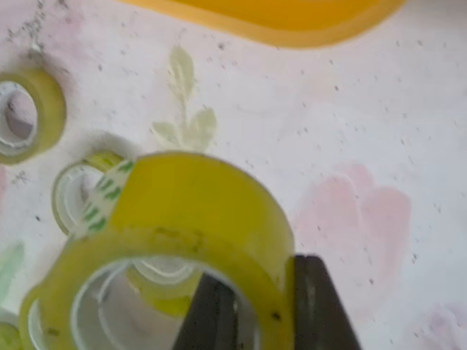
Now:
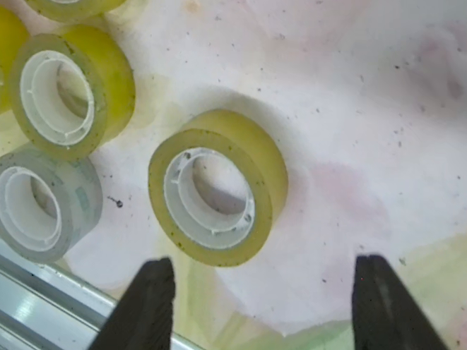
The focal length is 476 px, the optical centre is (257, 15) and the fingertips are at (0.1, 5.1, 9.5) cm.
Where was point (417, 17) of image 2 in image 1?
[429, 300]
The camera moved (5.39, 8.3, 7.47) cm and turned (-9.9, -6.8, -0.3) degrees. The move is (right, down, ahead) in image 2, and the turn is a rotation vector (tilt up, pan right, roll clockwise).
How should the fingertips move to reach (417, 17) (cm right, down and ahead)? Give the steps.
In image 1: (429, 300)
Lens distortion: small, but non-square pixels can throw off triangulation
Depth ≈ 14.9 cm
Right of the camera = (x − centre x) × depth ÷ focal length = (417 − 257) × 14.9 ÷ 476 = 5.0 cm
Down from the camera = (y − centre y) × depth ÷ focal length = (17 − 15) × 14.9 ÷ 476 = 0.1 cm
From the fingertips = (right, down, depth) − fingertips = (5.0, 0.1, 14.9) − (0.1, 5.1, 9.5) = (4.9, -5.0, 5.4) cm
Would closing now pinch that exact spot? no
